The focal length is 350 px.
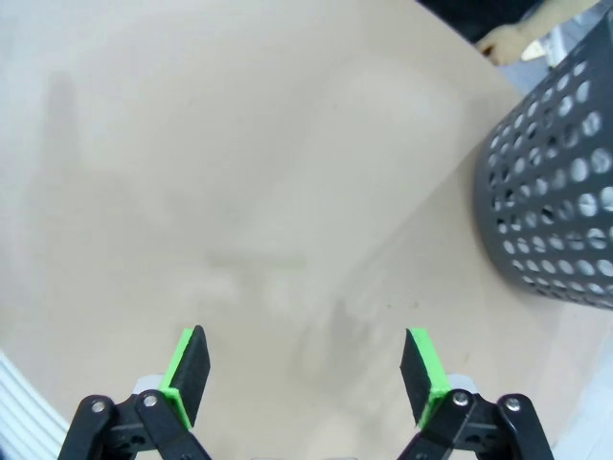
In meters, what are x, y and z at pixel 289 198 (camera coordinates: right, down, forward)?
(-0.015, -0.034, 0.285)

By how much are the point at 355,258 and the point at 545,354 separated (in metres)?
0.260

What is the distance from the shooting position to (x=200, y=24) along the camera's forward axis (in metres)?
0.290

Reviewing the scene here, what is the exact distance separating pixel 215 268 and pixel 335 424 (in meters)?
0.167

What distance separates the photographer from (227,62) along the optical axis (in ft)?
0.949

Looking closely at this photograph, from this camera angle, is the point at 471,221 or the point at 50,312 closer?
the point at 50,312

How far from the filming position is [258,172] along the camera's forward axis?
283 millimetres

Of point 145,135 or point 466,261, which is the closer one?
point 145,135

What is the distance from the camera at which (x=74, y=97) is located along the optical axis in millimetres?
261

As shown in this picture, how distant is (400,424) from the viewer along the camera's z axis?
27.9 cm

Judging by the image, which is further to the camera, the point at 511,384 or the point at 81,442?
the point at 511,384

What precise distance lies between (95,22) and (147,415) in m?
0.390

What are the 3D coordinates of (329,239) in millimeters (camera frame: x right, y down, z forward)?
(18, -1, 287)

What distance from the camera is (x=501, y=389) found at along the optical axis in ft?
0.986

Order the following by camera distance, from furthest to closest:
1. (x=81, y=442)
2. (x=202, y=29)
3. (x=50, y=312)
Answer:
(x=202, y=29), (x=50, y=312), (x=81, y=442)

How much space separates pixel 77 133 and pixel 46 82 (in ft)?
0.281

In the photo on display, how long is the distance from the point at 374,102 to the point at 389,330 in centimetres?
21.1

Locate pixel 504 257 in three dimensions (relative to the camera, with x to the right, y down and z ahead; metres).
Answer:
(0.182, 0.016, 0.285)

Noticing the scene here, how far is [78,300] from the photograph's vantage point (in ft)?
0.803

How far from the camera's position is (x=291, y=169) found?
288 mm

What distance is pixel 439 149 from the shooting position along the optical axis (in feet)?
1.034

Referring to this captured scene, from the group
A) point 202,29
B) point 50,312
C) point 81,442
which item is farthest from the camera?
point 202,29

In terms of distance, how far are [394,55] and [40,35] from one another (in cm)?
40.4
